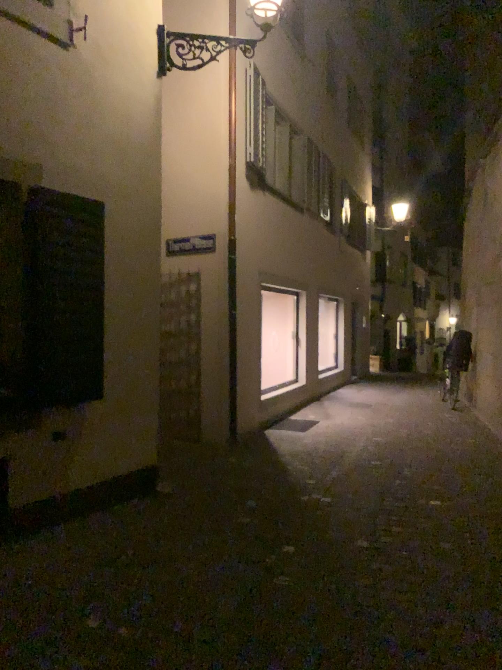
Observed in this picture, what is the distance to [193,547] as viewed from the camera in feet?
12.4

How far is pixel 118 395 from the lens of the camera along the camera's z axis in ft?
15.3

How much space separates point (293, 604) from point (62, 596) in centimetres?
127

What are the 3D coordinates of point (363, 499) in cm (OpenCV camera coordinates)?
(97, 147, 479)

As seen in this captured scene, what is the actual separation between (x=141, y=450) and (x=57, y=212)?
2.16 meters

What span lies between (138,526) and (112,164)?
282 centimetres

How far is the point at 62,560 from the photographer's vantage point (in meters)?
3.50

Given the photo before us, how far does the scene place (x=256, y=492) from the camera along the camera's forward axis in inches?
194

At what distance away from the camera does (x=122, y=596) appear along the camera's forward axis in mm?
3117

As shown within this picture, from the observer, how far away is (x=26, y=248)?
3.88 metres

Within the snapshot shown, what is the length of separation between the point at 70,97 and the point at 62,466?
273 cm

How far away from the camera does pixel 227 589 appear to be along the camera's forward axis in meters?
3.27

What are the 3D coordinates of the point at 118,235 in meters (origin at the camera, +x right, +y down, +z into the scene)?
(-1.09, -0.76, 4.63)

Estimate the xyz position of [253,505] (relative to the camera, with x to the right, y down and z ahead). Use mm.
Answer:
(30, 1457, 4609)

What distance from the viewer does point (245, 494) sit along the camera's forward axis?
15.9 feet

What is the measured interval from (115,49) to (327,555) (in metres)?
4.19

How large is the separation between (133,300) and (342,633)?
3.04m

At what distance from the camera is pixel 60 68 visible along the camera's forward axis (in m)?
4.04
